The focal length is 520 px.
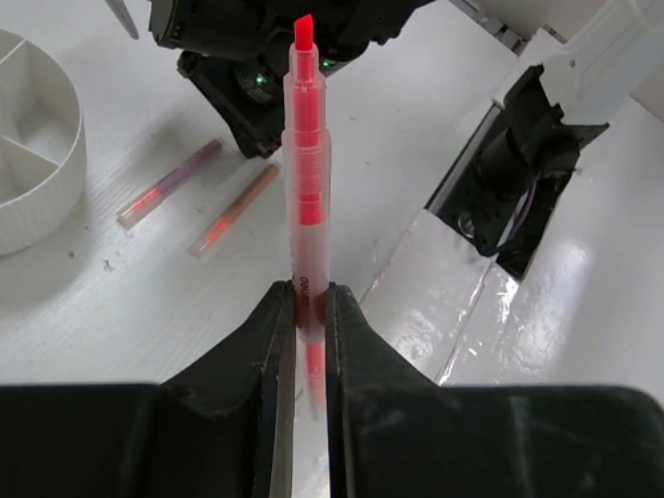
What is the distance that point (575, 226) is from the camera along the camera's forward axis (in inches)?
23.35

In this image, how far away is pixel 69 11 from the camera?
0.479 meters

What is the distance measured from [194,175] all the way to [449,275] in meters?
0.258

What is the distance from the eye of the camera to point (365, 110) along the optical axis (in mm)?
556

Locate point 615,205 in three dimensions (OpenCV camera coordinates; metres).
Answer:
(0.349, -0.054, 0.631)

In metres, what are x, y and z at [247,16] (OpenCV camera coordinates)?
(-0.044, -0.122, 0.269)

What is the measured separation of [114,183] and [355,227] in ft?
0.707

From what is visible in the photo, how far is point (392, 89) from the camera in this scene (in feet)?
1.910

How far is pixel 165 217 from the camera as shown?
1.426ft

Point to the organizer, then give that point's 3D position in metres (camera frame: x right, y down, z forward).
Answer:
[0, 210], at (-0.198, -0.023, 0.308)

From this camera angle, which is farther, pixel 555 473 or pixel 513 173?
pixel 513 173

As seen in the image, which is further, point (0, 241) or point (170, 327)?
point (170, 327)

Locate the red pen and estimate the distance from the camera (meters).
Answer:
(306, 164), 0.107 meters

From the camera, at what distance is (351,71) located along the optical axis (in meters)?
0.572

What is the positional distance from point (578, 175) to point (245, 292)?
17.30 inches

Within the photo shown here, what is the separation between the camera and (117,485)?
1.31 inches

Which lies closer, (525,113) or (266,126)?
(266,126)

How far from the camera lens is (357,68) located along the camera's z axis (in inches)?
22.74

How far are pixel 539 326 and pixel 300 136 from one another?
482 millimetres
